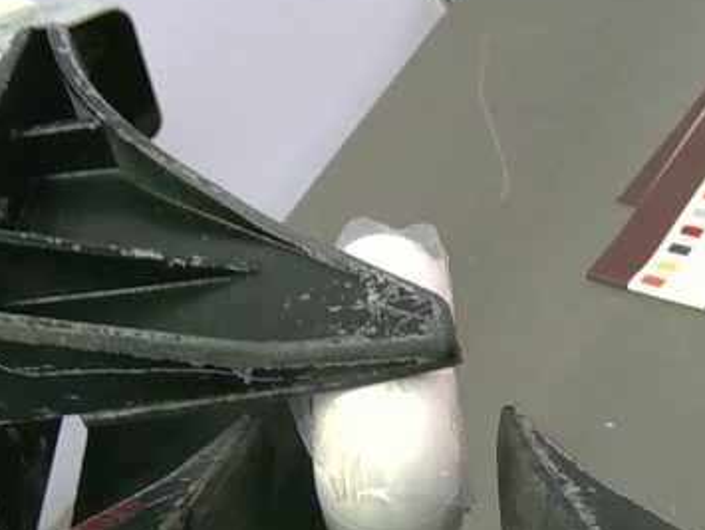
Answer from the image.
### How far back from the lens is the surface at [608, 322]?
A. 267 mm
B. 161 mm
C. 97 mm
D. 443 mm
D

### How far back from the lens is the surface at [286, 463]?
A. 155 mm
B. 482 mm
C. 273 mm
A

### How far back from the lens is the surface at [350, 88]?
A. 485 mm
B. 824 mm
B

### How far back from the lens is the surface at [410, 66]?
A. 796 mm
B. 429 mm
A

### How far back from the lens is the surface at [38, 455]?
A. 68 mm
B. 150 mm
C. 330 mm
B

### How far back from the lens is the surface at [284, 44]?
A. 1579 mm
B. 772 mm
B

